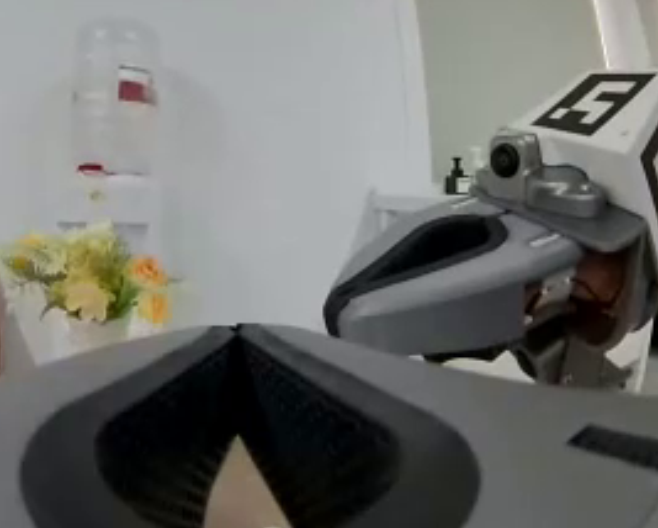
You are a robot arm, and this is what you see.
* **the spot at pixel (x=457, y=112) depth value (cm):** 158.6
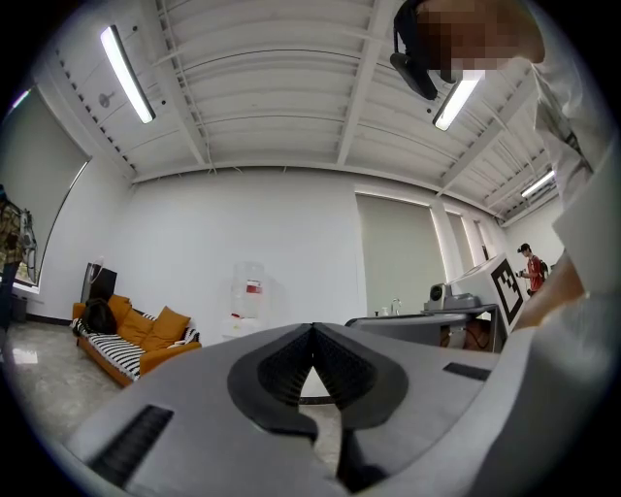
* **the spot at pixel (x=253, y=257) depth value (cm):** 151.9
